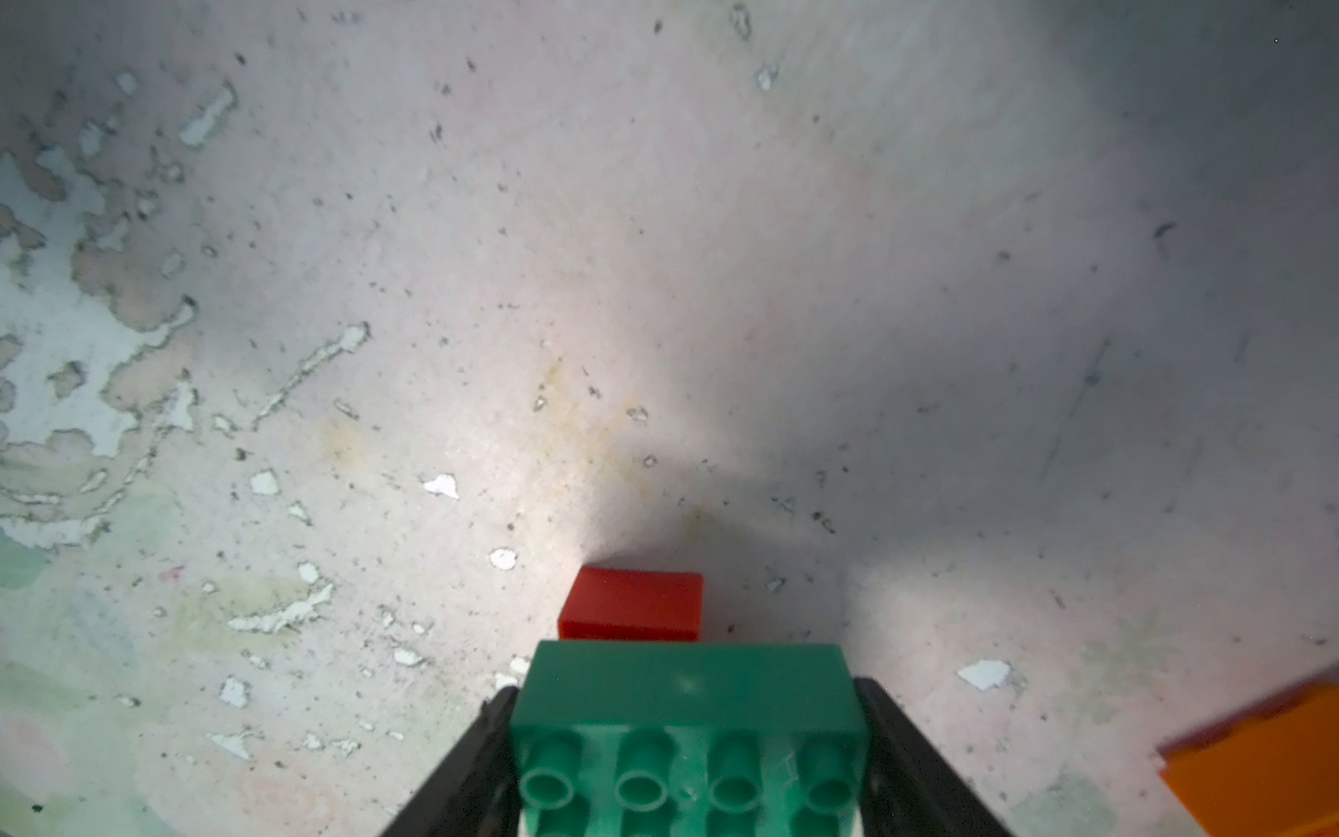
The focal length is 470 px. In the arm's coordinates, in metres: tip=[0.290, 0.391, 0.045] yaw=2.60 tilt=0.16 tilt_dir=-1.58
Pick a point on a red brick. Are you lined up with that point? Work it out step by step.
Red brick: at (631, 605)
Going straight down, the gripper lands at: (678, 699)
Error right in the image ~ -0.013 m
Error up in the image ~ 0.008 m
Image right, in the arm's axes = (cos(yaw), sin(yaw)) = (cos(2.60), sin(2.60)) = (-0.857, 0.516)
Image up, in the arm's axes = (-sin(yaw), cos(yaw)) = (-0.516, -0.857)
Move = error right * image right + error up * image up = -0.013 * (-0.857, 0.516) + 0.008 * (-0.516, -0.857) = (0.007, -0.014) m
Goal = tip + move = (0.290, 0.391) + (0.007, -0.014) = (0.297, 0.377) m
Distance to move = sqrt(0.007**2 + (-0.014)**2) = 0.016 m
Lined up (within 0.02 m)? 0.016 < 0.02, so yes
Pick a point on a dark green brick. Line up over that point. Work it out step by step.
Dark green brick: at (681, 681)
Going straight down, the gripper lands at: (678, 699)
Error right in the image ~ 0.002 m
Error up in the image ~ 0.013 m
Image right, in the arm's axes = (cos(yaw), sin(yaw)) = (cos(2.60), sin(2.60)) = (-0.857, 0.516)
Image up, in the arm's axes = (-sin(yaw), cos(yaw)) = (-0.516, -0.857)
Move = error right * image right + error up * image up = 0.002 * (-0.857, 0.516) + 0.013 * (-0.516, -0.857) = (-0.008, -0.010) m
Goal = tip + move = (0.290, 0.391) + (-0.008, -0.010) = (0.282, 0.381) m
Distance to move = sqrt((-0.008)**2 + (-0.010)**2) = 0.013 m
Already lined up (within 0.02 m)? 0.013 < 0.02, so yes
